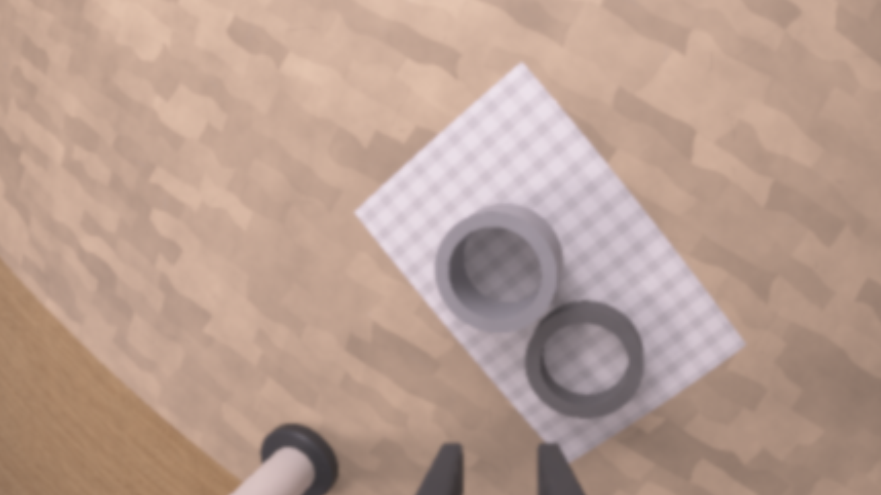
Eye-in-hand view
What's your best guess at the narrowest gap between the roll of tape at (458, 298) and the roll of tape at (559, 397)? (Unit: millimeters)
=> 9 mm
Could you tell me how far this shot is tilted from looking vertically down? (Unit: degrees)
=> 21°
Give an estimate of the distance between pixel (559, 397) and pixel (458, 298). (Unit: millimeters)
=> 125 mm
